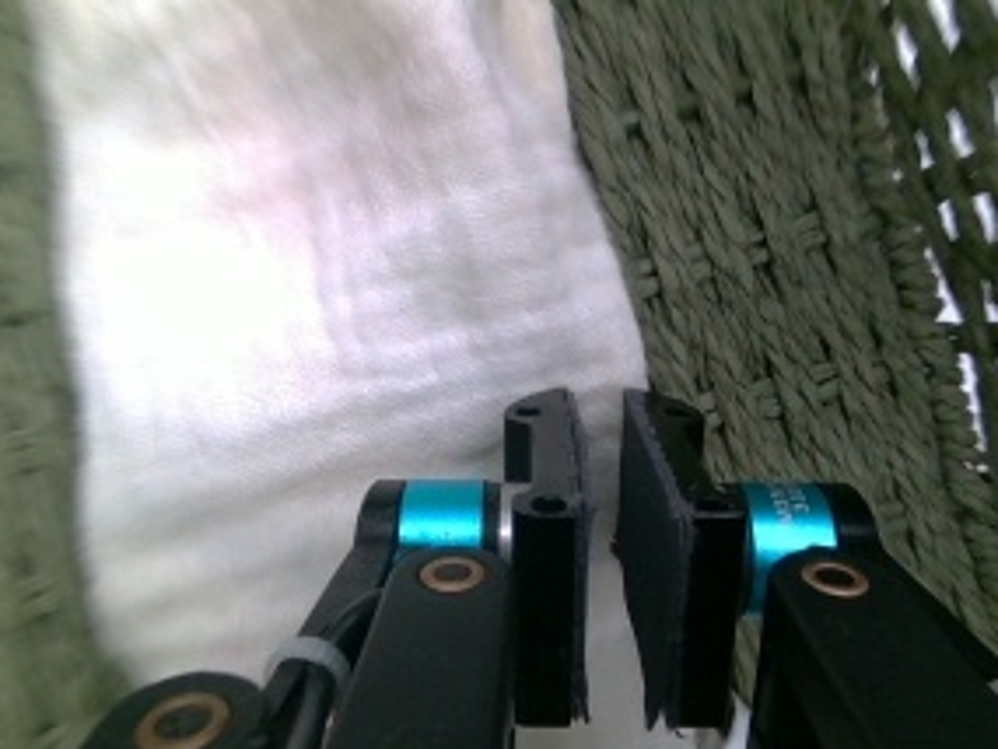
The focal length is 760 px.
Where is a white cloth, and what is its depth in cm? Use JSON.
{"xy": [337, 271], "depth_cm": 12.2}
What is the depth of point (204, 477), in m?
0.122
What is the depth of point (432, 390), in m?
0.124
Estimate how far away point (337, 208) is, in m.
0.121
